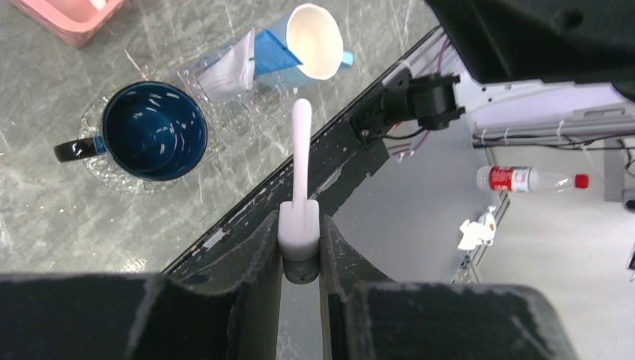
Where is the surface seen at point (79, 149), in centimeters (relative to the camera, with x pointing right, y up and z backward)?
(-19.3, 2.6, -26.0)

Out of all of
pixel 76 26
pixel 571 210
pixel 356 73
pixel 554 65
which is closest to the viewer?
pixel 554 65

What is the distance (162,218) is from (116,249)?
0.055 metres

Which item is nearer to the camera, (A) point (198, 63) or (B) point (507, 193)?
(A) point (198, 63)

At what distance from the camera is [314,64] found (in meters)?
0.395

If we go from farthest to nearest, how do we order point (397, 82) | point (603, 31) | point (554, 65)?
point (397, 82) → point (554, 65) → point (603, 31)

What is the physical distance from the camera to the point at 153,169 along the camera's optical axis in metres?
0.353

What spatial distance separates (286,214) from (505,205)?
102.9cm

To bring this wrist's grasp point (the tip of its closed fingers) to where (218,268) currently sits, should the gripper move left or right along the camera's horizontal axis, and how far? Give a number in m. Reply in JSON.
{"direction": "left", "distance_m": 0.019}

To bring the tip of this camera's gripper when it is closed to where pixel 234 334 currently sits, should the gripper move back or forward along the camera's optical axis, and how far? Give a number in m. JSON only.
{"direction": "back", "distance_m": 0.093}

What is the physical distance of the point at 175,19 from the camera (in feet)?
1.243

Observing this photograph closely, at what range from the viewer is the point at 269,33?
11.15 inches

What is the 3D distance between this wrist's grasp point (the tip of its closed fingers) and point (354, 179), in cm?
41.9

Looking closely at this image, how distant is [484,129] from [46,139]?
0.869 m

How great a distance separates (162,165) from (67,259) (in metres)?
0.130

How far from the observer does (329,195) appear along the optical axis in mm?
528

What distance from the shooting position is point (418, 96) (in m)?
0.505

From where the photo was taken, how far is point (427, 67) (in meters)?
0.696

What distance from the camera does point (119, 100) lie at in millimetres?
276

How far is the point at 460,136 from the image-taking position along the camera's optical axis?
2.597 ft

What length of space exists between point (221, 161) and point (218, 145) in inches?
0.84

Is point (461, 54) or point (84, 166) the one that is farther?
point (84, 166)

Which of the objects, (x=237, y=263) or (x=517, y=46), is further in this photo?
(x=517, y=46)

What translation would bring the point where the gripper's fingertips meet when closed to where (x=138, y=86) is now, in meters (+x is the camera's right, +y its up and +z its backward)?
(-0.149, 0.101, -0.130)

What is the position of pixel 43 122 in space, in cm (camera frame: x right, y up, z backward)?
(-26.2, 5.7, -30.6)

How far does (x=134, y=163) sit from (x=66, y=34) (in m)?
0.132

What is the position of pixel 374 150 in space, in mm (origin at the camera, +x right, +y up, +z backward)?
(107, 58, -594)
